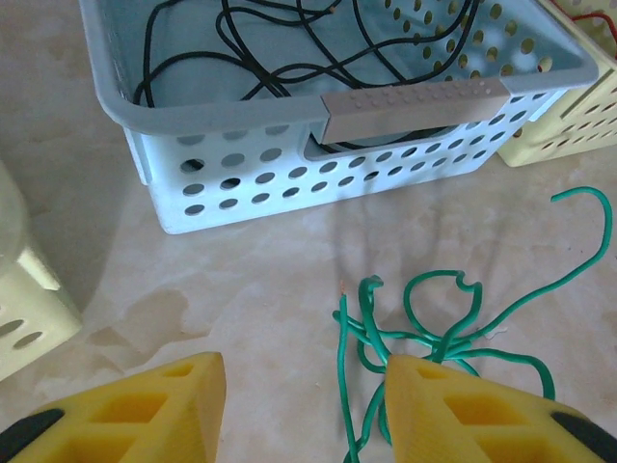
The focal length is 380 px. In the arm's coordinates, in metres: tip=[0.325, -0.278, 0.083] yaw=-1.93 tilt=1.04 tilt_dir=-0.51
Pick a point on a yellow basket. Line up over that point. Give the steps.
Yellow basket: pixel (579, 124)
Where the gripper would land: (264, 410)
Gap right in the image ≈ 0.170 m
Gap up in the image ≈ 0.153 m
Image right, in the arm's axes = (cos(yaw), sin(yaw)) = (cos(-1.93), sin(-1.93)) = (-0.352, -0.936)
Image up, in the arm's axes = (-sin(yaw), cos(yaw)) = (0.936, -0.352)
Move = gap right × image right + gap up × image up = 0.170 × (-0.352, -0.936) + 0.153 × (0.936, -0.352) = (0.083, -0.213) m
New position = tip + move = (0.325, -0.278) + (0.083, -0.213) = (0.408, -0.491) m
Distance to move = √(0.083² + (-0.213)²) = 0.229 m
Already lined up (within 0.02 m)? 0.229 ≥ 0.02, so no
